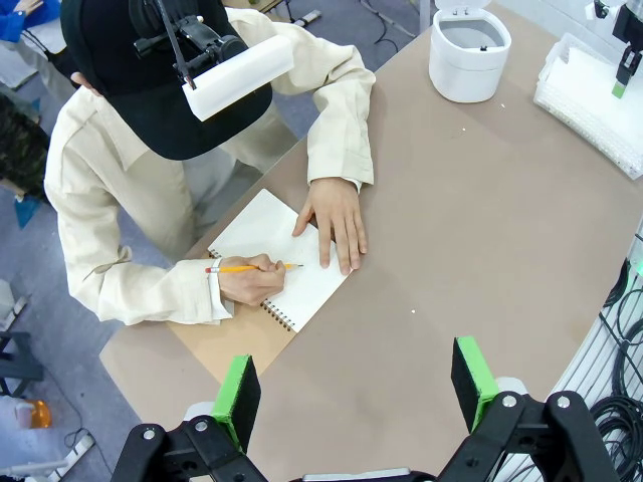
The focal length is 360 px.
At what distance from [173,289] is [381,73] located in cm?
54.9

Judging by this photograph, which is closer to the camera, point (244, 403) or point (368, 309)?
point (244, 403)

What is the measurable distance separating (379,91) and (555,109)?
1.148 feet

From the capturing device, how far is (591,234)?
50.3 centimetres

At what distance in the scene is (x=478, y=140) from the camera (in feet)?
1.919

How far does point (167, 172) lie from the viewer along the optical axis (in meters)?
0.571

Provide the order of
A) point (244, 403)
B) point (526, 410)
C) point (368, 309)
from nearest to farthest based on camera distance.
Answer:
point (526, 410) → point (244, 403) → point (368, 309)

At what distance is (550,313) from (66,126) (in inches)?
31.11

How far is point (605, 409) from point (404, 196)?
0.598 m

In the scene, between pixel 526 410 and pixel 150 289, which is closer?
pixel 526 410

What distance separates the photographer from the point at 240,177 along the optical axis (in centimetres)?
73.8

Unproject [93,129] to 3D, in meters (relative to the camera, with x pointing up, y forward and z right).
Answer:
(0.172, 0.444, -0.333)

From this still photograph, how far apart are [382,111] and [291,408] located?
0.524 meters

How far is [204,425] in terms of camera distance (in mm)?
100

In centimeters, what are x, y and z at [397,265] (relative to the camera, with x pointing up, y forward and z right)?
(-3.0, 53.9, 11.6)

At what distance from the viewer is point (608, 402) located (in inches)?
20.35

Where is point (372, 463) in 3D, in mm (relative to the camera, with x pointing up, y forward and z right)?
(-313, 454, 75)

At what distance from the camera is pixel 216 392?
0.517 meters

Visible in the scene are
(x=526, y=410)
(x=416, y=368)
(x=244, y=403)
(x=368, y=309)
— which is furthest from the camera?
(x=368, y=309)

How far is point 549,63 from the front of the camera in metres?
0.540

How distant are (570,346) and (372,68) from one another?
5.649 feet

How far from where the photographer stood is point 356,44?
184.9cm
